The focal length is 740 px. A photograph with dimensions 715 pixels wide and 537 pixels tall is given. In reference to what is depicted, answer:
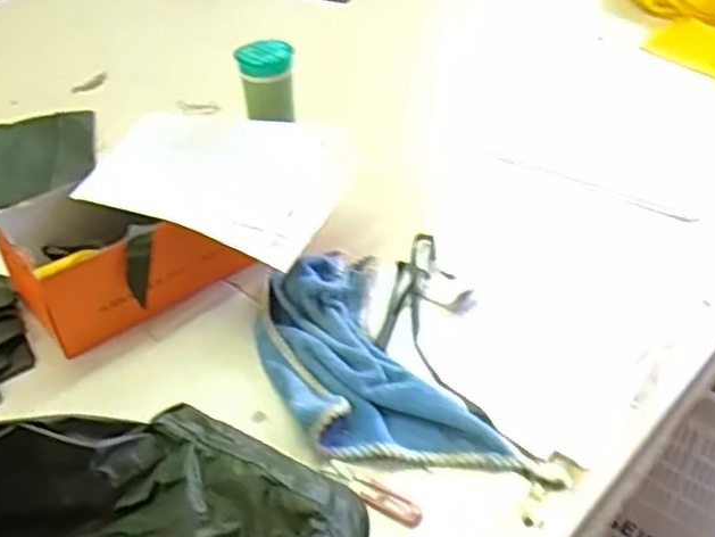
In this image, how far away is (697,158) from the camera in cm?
116.1

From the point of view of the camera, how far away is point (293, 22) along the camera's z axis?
5.460ft

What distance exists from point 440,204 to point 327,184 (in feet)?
0.626

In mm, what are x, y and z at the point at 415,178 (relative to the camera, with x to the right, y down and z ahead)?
(81, -127, 1036)

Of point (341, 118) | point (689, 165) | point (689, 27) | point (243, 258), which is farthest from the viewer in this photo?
point (689, 27)

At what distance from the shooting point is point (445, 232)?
0.957m

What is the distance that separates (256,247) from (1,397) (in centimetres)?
32.2

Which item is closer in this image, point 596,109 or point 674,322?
point 674,322

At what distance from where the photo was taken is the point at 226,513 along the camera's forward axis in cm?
61.9

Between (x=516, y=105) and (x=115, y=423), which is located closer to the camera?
(x=115, y=423)

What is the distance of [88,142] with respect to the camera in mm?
1248

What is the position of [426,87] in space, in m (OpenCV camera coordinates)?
(0.131, -0.342, 1.396)

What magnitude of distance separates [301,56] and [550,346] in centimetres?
91.0

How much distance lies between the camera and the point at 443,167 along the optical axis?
3.459ft

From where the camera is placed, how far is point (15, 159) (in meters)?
1.147

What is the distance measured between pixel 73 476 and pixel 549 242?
2.065 ft

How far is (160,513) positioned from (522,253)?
0.543m

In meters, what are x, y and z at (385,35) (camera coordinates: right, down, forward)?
(0.061, -0.500, 1.588)

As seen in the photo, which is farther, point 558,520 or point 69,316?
point 69,316

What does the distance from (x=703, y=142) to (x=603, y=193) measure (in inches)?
10.86

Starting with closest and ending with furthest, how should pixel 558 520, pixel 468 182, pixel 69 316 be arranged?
pixel 558 520, pixel 69 316, pixel 468 182

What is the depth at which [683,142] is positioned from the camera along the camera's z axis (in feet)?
3.938

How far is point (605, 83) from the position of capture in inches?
54.02
